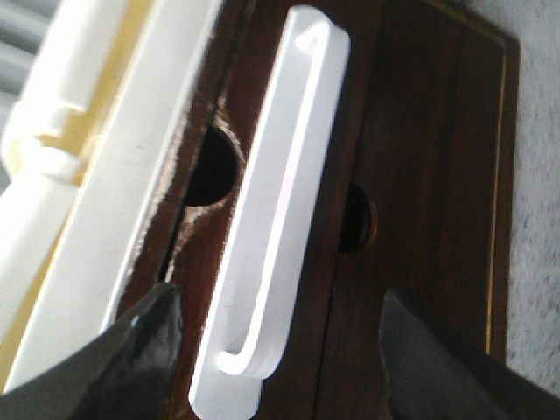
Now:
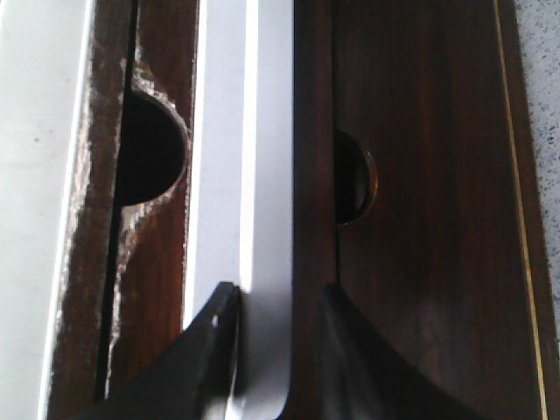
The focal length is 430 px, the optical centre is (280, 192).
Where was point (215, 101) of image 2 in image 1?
[269, 145]
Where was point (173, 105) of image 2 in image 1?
[238, 142]
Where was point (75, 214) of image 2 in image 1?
[156, 204]
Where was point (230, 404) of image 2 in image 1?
[242, 352]
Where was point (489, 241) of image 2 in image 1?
[459, 297]
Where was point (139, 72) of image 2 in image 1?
[220, 114]
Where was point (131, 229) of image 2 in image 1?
[190, 223]
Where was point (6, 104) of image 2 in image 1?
[125, 118]
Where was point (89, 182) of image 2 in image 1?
[171, 184]
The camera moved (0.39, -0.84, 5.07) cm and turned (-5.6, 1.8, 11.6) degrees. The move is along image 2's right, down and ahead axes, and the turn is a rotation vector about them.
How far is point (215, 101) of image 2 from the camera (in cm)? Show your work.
Same point in image 1: (269, 145)
Lens distortion: small
Without the rotation = (269, 145) rotated by (5.6, -1.8, -11.6) degrees = (242, 107)
Disparity in x = 242 - 215 = 27 px
Pixels from centre = 242 - 280 = -38 px
Depth = (focal length · move right - pixels from centre · move ahead) / disparity = (430 · 0.39 - (-38) · 5.07) / 27 = (167.7 - (-192.66)) / 27 = 360.36 / 27 = 13.3 cm
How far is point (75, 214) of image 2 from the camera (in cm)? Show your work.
Same point in image 1: (156, 204)
Lens distortion: small
Without the rotation = (156, 204) rotated by (5.6, -1.8, -11.6) degrees = (142, 188)
Disparity in x = 142 - 75 = 67 px
Pixels from centre = 142 - 280 = -138 px
Depth = (focal length · move right - pixels from centre · move ahead) / disparity = (430 · 0.39 - (-138) · 5.07) / 67 = (167.7 - (-699.66)) / 67 = 867.36 / 67 = 12.9 cm
